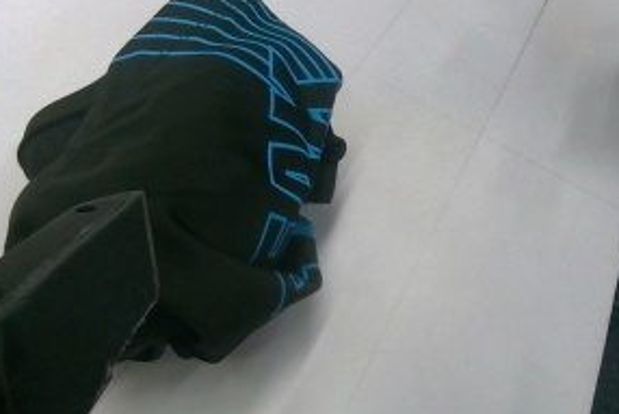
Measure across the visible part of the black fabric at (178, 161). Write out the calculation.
Physical size ≈ 12.1 cm
Edge pixels: (93, 89), (320, 281)
Size in the image = √((320 - 93)² + (281 - 89)²) = 297 px
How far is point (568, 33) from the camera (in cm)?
37.3
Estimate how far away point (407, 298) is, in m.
0.24
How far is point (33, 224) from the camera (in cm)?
15.4
